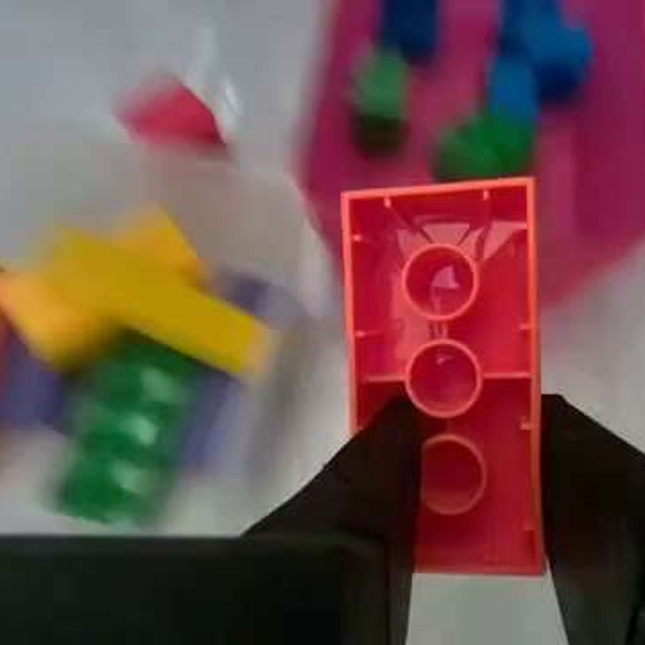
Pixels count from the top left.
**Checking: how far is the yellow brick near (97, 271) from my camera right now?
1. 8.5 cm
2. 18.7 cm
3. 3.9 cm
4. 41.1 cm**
2

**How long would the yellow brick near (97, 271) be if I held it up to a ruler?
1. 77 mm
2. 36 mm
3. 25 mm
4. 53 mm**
1

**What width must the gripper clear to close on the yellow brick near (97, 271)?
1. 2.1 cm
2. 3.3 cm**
1

